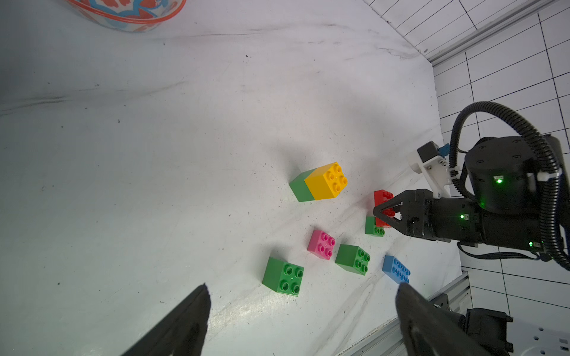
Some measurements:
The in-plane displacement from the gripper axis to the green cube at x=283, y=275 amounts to 1.2 centimeters left and 10.9 centimeters down.
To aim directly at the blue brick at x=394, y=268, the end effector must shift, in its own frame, down.
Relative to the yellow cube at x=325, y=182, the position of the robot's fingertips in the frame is lower.
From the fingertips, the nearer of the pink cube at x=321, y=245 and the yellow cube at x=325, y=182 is the yellow cube.
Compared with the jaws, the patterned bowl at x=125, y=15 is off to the left.
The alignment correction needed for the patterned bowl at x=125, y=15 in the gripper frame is 16.9 centimeters left and 13.4 centimeters up.
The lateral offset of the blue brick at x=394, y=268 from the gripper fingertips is 19.5 centimeters right.
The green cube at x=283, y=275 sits 14.6 centimeters from the gripper's fingertips.
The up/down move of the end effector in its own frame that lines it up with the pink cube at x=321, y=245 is 12.6 centimeters down.
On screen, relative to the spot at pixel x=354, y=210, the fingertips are lower.
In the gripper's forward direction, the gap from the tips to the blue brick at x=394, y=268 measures 21.2 centimeters.
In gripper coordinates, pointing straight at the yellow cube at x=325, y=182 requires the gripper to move down.
